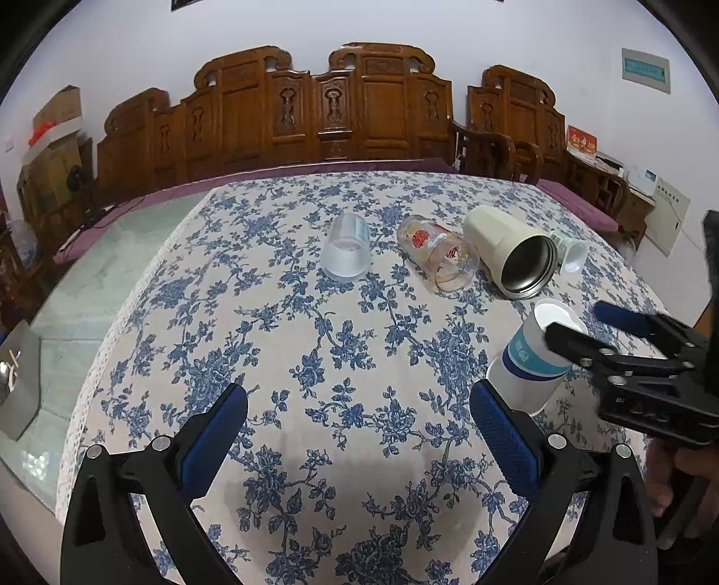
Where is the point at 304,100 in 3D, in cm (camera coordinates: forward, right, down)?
(104.3, -26.3, -99.1)

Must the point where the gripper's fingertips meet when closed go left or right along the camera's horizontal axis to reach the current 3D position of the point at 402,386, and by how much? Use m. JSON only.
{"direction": "right", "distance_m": 0.038}

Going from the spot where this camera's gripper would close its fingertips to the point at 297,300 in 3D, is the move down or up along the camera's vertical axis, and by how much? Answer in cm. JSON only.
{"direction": "up", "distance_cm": 4.1}

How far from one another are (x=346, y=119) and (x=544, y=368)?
4.436ft

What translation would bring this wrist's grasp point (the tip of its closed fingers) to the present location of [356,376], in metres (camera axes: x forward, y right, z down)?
(0.107, -0.002, 0.027)

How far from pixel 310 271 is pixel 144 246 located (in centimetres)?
40.0

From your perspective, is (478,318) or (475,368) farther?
(478,318)

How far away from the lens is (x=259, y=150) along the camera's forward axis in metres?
1.145

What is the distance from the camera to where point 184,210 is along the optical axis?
0.546 metres

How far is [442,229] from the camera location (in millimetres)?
313

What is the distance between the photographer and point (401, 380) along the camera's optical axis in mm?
234

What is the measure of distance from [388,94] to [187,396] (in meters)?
1.433

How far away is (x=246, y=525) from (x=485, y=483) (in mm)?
178

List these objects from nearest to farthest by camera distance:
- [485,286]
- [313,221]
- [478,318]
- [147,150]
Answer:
[478,318] → [485,286] → [313,221] → [147,150]

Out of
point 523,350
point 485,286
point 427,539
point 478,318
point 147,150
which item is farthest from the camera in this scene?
point 147,150

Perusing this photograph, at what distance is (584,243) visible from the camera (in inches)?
12.81

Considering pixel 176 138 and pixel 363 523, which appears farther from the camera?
pixel 176 138

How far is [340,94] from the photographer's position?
1044 mm

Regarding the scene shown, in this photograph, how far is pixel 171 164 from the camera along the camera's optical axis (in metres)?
1.096

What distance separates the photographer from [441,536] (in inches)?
5.29

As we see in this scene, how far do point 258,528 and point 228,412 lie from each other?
12.6cm

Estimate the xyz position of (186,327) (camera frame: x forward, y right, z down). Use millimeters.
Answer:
(274, -200, 25)

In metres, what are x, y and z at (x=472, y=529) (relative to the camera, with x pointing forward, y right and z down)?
(0.135, 0.081, 0.158)

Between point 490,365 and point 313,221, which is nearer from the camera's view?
point 490,365

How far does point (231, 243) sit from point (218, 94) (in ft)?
4.014

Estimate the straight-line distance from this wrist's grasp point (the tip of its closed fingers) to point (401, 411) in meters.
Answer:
0.102

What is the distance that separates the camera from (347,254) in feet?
1.028
